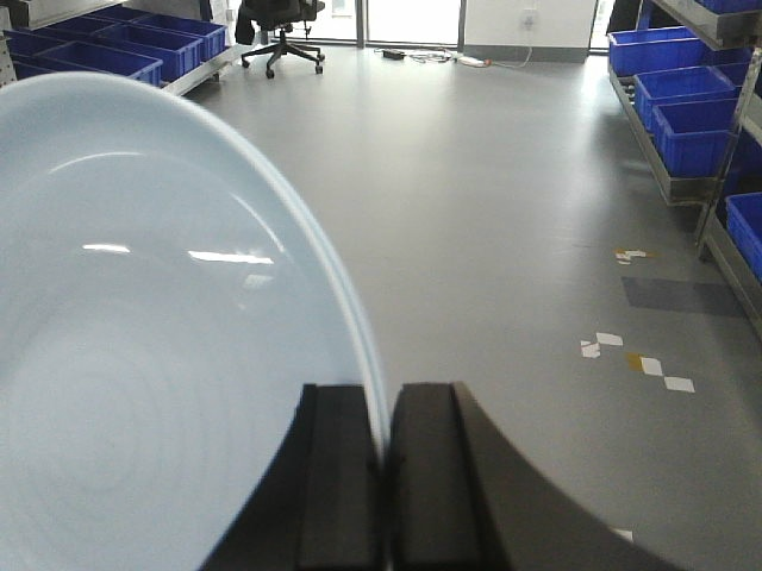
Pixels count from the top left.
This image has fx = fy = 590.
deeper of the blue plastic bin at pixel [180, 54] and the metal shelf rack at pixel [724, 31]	The blue plastic bin
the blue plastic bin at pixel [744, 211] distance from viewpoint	71.4 inches
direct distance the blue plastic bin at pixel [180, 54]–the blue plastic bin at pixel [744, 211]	111.7 inches
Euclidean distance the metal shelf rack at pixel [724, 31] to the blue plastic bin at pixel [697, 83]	37.2 inches
